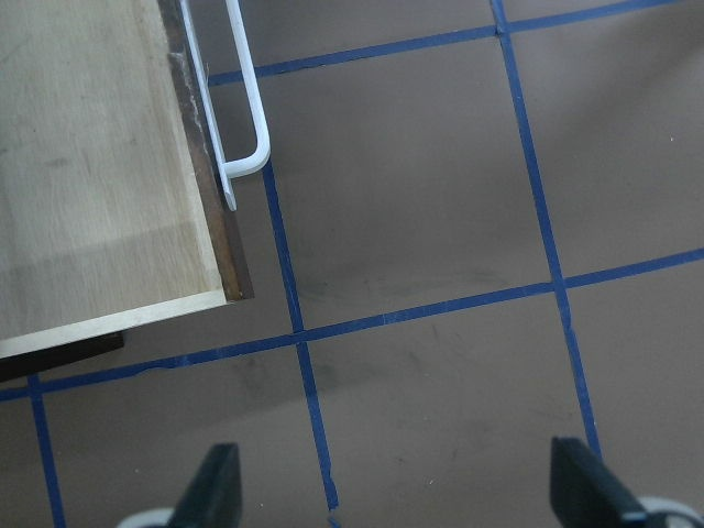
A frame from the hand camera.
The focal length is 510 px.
wrist-cam vertical offset from the gripper axis to the handle at x=233, y=169 (cm):
up: 10.2
the handle at x=233, y=169 approach depth from fingertips (cm):
15.9
sideways offset of the handle at x=233, y=169 from fingertips (cm):
left: 8.6
